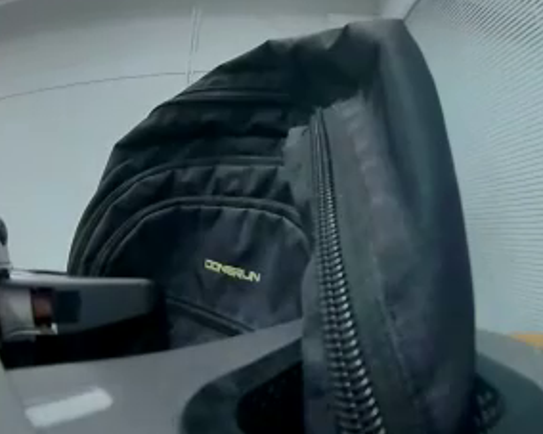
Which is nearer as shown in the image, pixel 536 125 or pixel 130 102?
pixel 536 125

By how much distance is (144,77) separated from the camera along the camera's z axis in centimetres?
172.8

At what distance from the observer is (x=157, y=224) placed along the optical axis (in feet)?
0.712

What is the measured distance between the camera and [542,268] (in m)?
0.694

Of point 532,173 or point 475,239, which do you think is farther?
point 475,239

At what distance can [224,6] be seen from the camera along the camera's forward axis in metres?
1.716

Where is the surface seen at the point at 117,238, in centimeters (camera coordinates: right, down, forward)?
(-11.2, 1.7, 21.7)

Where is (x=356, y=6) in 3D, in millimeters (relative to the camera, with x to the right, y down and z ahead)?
(517, -1520, 1710)

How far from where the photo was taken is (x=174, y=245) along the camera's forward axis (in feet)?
0.709

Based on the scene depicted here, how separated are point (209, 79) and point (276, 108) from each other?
0.195ft

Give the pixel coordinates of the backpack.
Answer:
[369,306]

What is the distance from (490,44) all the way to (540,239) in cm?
78.1

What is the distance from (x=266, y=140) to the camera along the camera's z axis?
7.81 inches

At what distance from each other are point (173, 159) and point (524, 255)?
44.03 inches

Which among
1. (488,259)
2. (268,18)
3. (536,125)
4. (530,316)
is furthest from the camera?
(268,18)

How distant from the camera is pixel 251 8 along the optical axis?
1719 mm

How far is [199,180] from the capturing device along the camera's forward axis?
21.4 cm

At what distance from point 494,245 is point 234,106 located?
1.180m
